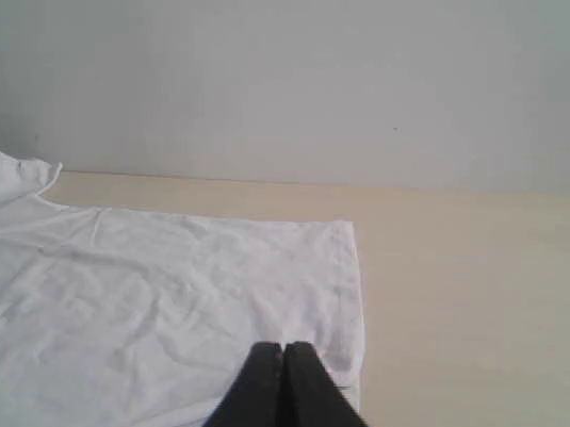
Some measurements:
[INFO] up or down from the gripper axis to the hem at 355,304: down
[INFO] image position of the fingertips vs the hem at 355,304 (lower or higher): lower
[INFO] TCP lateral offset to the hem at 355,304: 7.0 centimetres to the right
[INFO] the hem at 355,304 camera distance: 46.5 centimetres
